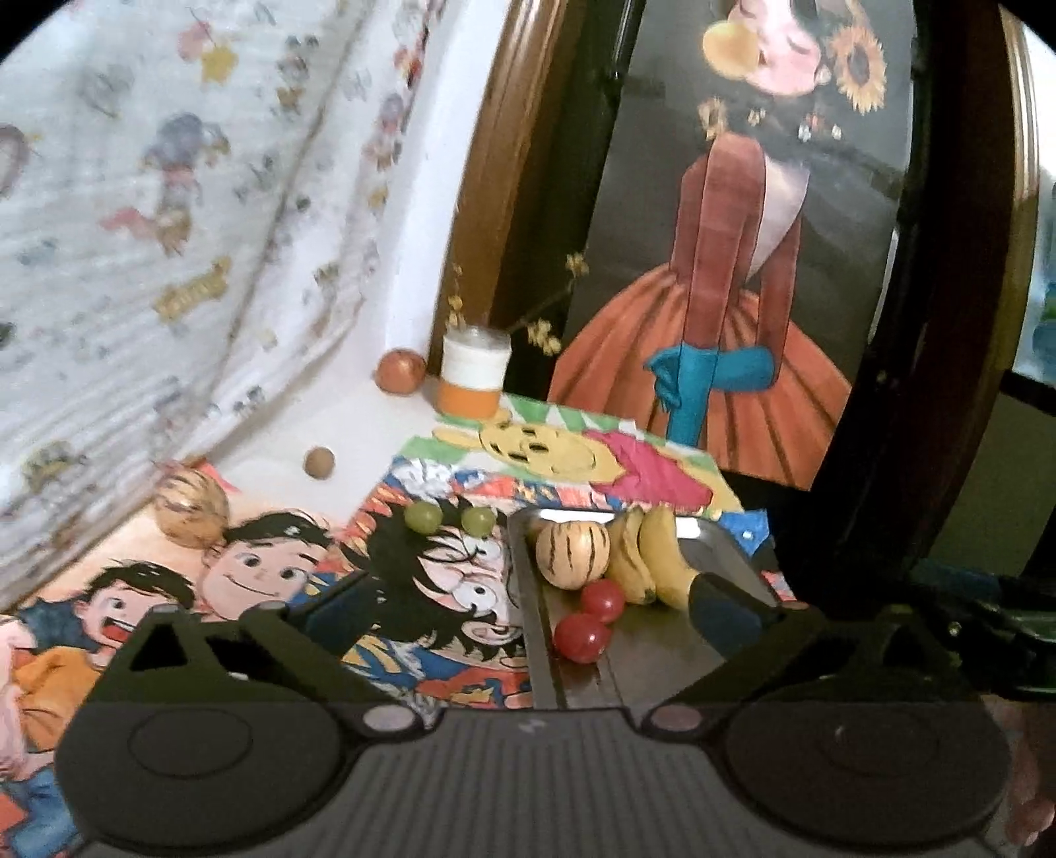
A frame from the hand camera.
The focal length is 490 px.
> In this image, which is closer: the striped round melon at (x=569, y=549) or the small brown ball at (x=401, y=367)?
the striped round melon
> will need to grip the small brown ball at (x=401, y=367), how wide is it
around 62 millimetres
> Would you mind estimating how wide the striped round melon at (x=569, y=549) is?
around 48 millimetres
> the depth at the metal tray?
around 285 millimetres
